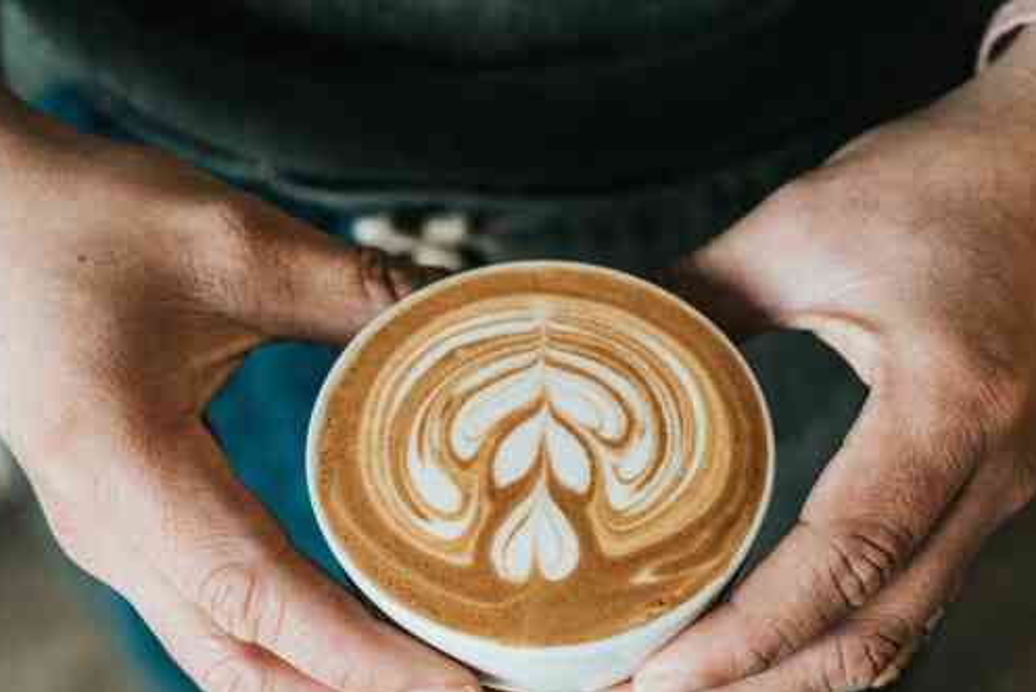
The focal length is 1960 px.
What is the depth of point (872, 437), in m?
0.417
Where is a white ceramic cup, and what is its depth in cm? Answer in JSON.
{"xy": [539, 659], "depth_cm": 39.4}
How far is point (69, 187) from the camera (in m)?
0.424
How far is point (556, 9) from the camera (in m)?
0.472
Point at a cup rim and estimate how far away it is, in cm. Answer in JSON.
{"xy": [485, 640], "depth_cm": 39.1}
